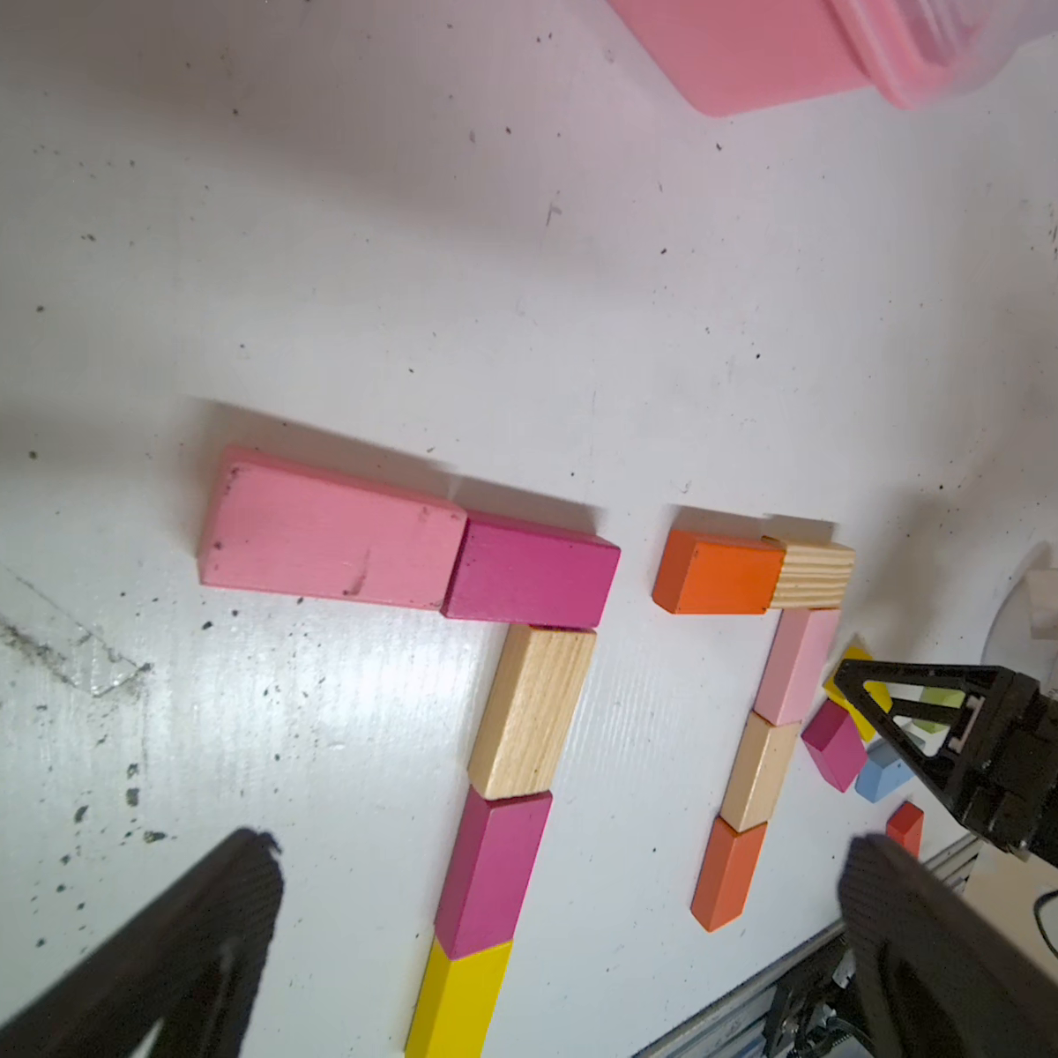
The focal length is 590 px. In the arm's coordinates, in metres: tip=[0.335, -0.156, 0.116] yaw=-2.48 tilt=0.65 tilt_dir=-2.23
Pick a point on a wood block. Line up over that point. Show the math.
Wood block: at (528, 707)
Where the gripper would land: (360, 620)
Offset right in the picture ≈ 0.048 m
Offset up in the picture ≈ -0.039 m
Picture right, in the arm's axes = (cos(yaw), sin(yaw)) = (cos(-2.48), sin(-2.48)) = (-0.789, -0.614)
Picture up, in the arm's axes = (-sin(yaw), cos(yaw)) = (0.614, -0.789)
Move = offset right × picture right + offset up × picture up = 0.048 × (-0.789, -0.614) + (-0.039) × (0.614, -0.789) = (-0.062, 0.001) m
New position = tip + move = (0.335, -0.156) + (-0.062, 0.001) = (0.273, -0.155) m
Length of the move = √((-0.062)² + 0.001²) = 0.062 m
Lined up before moving (within 0.02 m)? 0.062 ≥ 0.02, so no
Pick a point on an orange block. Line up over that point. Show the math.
Orange block: at (717, 575)
Where the gripper would land: (360, 620)
Offset right in the picture ≈ 0.136 m
Offset up in the picture ≈ -0.014 m (measured in the arm's xy plane; from this camera angle, the point appears above the landing spot)
Picture right, in the arm's axes = (cos(yaw), sin(yaw)) = (cos(-2.48), sin(-2.48)) = (-0.789, -0.614)
Picture up, in the arm's axes = (-sin(yaw), cos(yaw)) = (0.614, -0.789)
Move = offset right × picture right + offset up × picture up = 0.136 × (-0.789, -0.614) + (-0.014) × (0.614, -0.789) = (-0.116, -0.072) m
New position = tip + move = (0.335, -0.156) + (-0.116, -0.072) = (0.219, -0.228) m
Length of the move = √((-0.116)² + (-0.072)²) = 0.137 m
Lined up before moving (within 0.02 m)? 0.137 ≥ 0.02, so no
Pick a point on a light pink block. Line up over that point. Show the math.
Light pink block: at (799, 655)
Where the gripper would land: (360, 620)
Offset right in the picture ≈ 0.204 m
Offset up in the picture ≈ -0.072 m
Picture right, in the arm's axes = (cos(yaw), sin(yaw)) = (cos(-2.48), sin(-2.48)) = (-0.789, -0.614)
Picture up, in the arm's axes = (-sin(yaw), cos(yaw)) = (0.614, -0.789)
Move = offset right × picture right + offset up × picture up = 0.204 × (-0.789, -0.614) + (-0.072) × (0.614, -0.789) = (-0.205, -0.068) m
New position = tip + move = (0.335, -0.156) + (-0.205, -0.068) = (0.130, -0.224) m
Length of the move = √((-0.205)² + (-0.068)²) = 0.216 m
Lined up before moving (within 0.02 m)? 0.216 ≥ 0.02, so no
